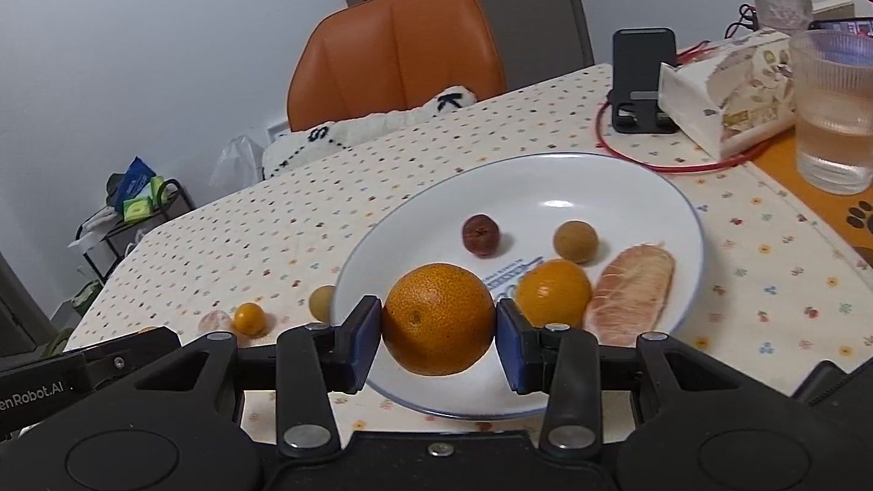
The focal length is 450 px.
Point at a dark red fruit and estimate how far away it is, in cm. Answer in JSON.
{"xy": [480, 234], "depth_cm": 28.5}
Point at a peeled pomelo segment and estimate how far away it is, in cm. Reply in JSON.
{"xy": [630, 293], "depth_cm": 19.6}
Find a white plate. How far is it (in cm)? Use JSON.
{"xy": [657, 187], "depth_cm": 24.4}
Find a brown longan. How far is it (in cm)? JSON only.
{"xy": [576, 241], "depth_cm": 24.9}
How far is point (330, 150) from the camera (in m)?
0.817
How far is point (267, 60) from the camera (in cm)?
164.0
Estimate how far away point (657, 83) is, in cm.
37.6
